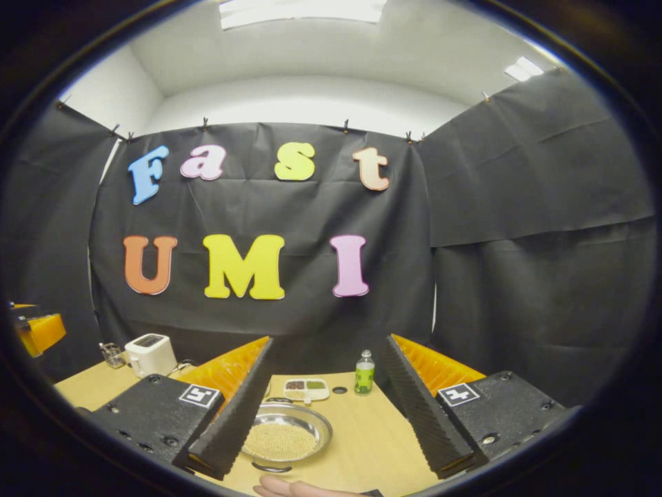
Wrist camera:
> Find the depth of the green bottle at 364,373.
Approximately 62 cm
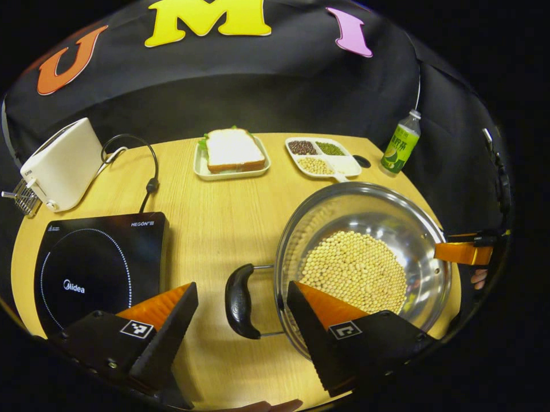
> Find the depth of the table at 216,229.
Approximately 24 cm
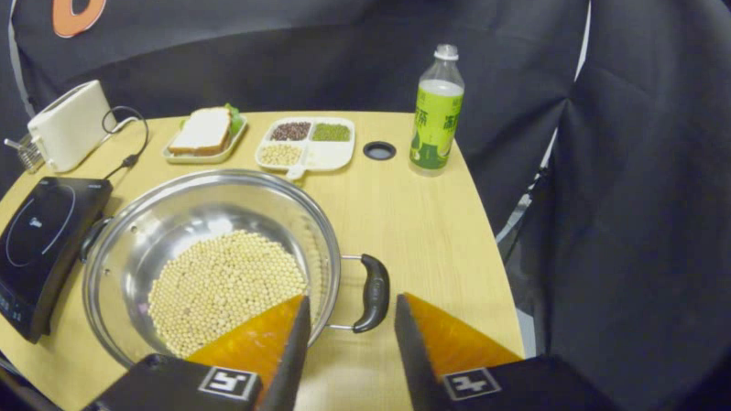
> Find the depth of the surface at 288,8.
Approximately 51 cm
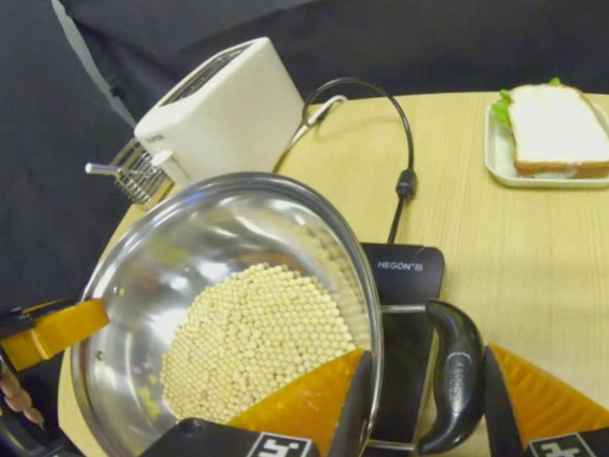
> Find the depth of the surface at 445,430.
Approximately 11 cm
